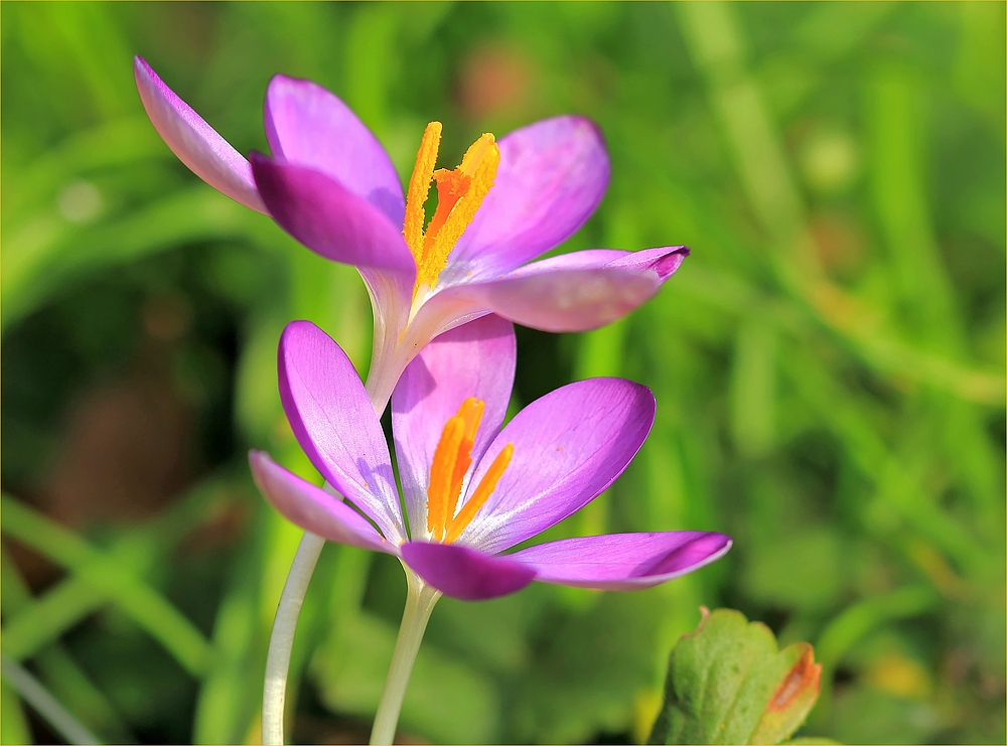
* **farther item, the flower stamen cluster at column 448, row 202 vs the narrow pointed petal at column 567, row 289:** the flower stamen cluster
* **the violet petal at column 444, row 395 est. width:** 13mm
* **the flower stamen cluster at column 448, row 202 longest dimension:** 21mm
